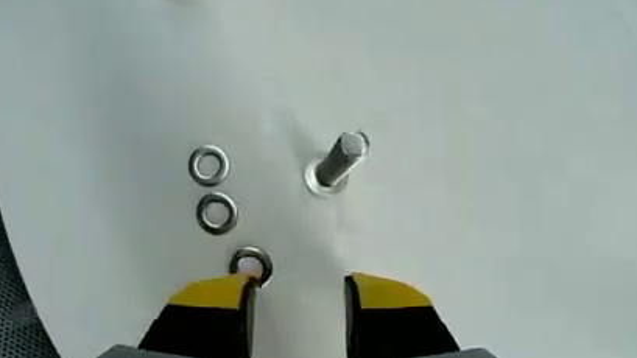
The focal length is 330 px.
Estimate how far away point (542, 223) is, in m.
0.15
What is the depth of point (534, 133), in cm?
16.4
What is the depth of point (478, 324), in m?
0.13
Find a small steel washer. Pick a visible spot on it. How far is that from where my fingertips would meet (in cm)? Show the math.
Where the fingertips would meet: at (314, 267), depth ≈ 12.8 cm
Small steel washer: at (207, 151), depth ≈ 15.7 cm
Forward = object depth − fingertip depth = 15.7 − 12.8 = 2.9 cm
Right of the fingertips ≈ -5.0 cm
Down from the fingertips ≈ -4.6 cm
Total distance = √(forward² + right² + down²) = √(2.9² + (-5.0)² + (-4.6)²) = 7.4 cm
